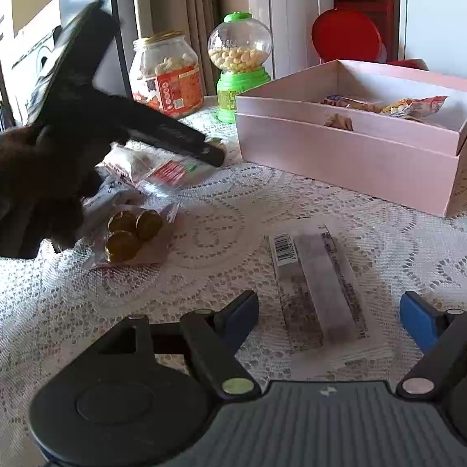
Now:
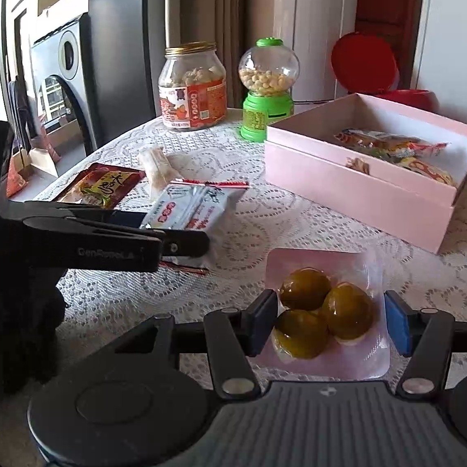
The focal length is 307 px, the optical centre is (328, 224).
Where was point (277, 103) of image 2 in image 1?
[252, 78]
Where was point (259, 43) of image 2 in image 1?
[227, 19]
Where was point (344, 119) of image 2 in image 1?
[326, 86]
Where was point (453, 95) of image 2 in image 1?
[443, 65]
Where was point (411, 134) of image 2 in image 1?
[403, 96]
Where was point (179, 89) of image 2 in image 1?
[149, 80]
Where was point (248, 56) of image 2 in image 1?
[215, 34]
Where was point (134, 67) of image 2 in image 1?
[111, 71]
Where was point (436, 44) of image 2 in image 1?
[420, 13]
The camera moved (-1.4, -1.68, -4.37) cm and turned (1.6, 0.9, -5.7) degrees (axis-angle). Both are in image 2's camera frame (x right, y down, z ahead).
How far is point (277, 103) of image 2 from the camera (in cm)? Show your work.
Same point in image 1: (252, 78)
Lens distortion: too large to triangulate
Estimated depth: about 40.1 cm
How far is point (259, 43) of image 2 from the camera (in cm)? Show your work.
Same point in image 1: (227, 19)
Lens distortion: too large to triangulate
Estimated depth: about 36.0 cm
